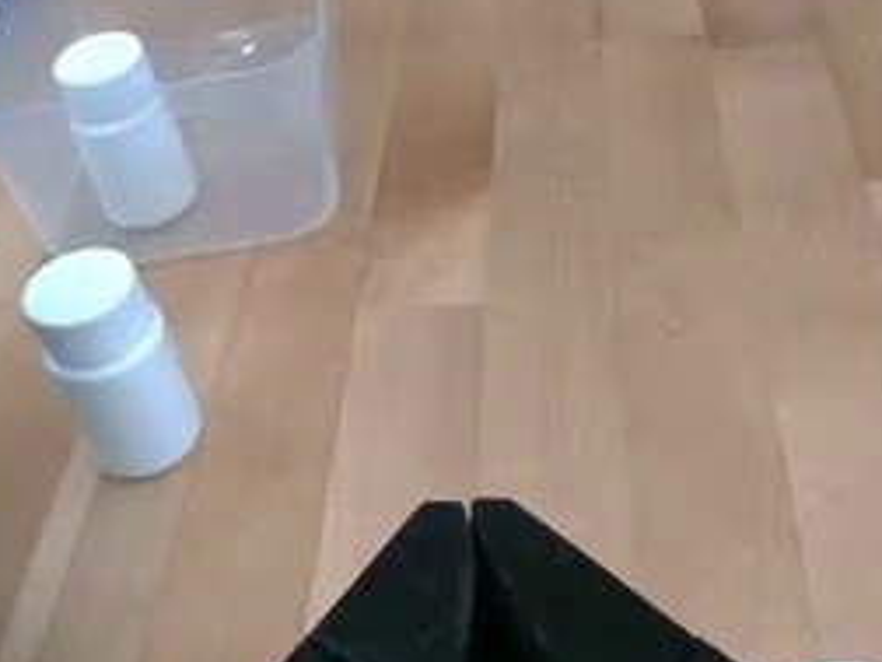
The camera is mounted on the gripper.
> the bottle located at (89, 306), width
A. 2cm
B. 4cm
B
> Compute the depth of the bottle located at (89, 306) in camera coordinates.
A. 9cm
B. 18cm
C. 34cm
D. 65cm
C
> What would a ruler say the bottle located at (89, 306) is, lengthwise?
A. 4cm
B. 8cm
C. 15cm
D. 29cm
B
